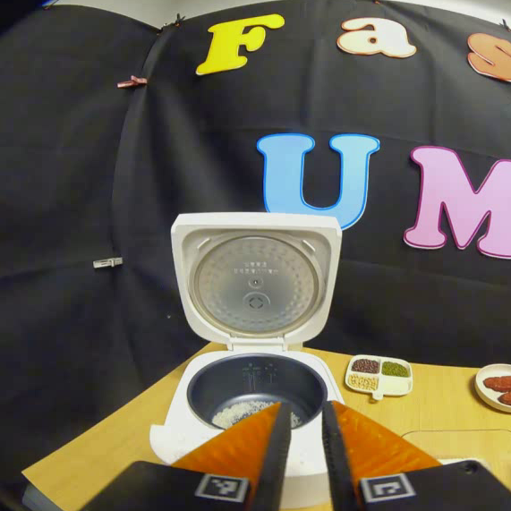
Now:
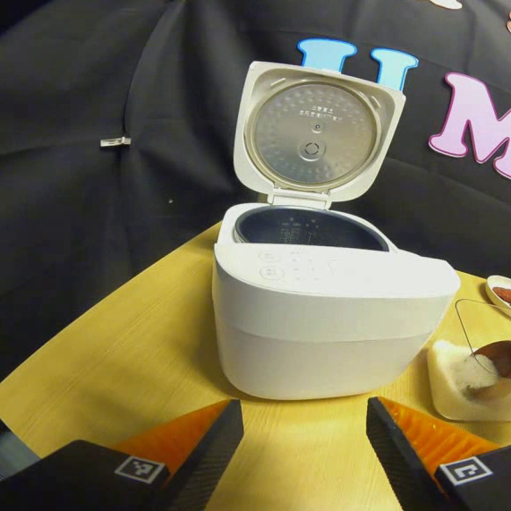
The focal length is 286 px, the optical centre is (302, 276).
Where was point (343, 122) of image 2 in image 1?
[279, 273]
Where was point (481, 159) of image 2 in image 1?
[462, 244]
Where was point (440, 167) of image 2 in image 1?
[421, 263]
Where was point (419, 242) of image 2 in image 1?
[411, 346]
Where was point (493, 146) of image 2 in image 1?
[474, 225]
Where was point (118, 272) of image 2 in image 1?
[129, 379]
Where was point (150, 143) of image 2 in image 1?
[141, 262]
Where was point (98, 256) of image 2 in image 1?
[108, 365]
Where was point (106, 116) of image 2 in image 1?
[94, 234]
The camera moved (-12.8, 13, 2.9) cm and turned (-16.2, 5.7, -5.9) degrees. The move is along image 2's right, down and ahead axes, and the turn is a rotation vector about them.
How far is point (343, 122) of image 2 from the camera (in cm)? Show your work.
Match in image 1: (279, 273)
Lens distortion: too large to triangulate
Estimated depth ~ 36.9 cm
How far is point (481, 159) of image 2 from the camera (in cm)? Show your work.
Match in image 1: (462, 244)
Lens distortion: too large to triangulate
Estimated depth ~ 62.0 cm
